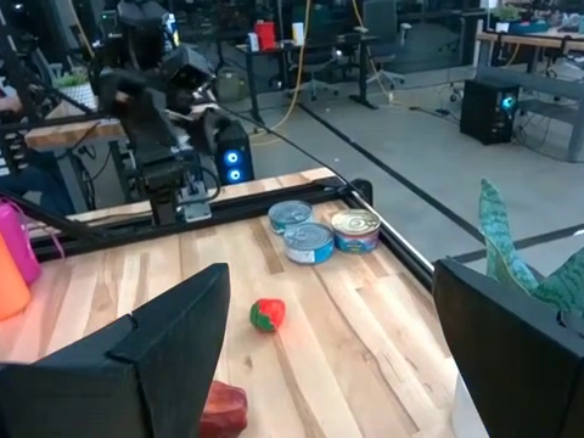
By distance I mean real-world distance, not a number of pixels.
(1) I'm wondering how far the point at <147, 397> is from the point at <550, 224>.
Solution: 2.69 m
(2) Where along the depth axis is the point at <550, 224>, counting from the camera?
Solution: 2.27 m
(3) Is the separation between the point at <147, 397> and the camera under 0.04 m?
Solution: No
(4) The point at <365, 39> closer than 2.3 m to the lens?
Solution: No
